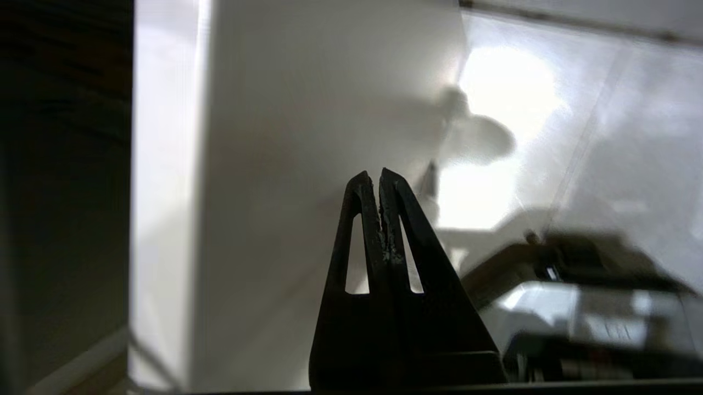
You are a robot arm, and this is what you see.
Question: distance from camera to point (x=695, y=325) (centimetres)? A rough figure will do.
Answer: 48 centimetres.

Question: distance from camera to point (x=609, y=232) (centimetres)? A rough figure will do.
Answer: 74 centimetres.

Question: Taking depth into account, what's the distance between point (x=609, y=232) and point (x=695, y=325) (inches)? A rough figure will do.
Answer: Around 12 inches, point to point.

